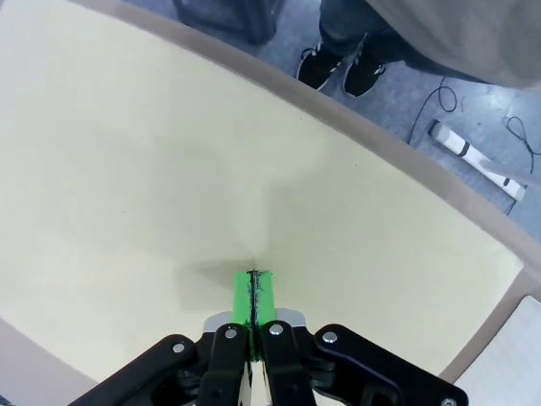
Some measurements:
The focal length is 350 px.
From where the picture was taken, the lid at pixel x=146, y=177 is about 15 centimetres away.
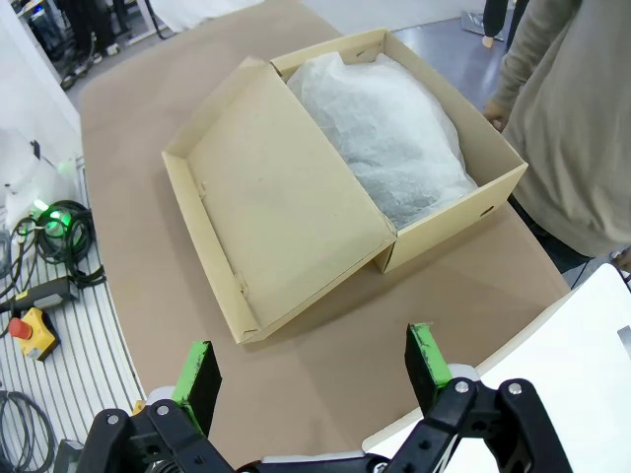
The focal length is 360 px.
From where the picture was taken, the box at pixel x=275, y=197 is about 44 centimetres away.
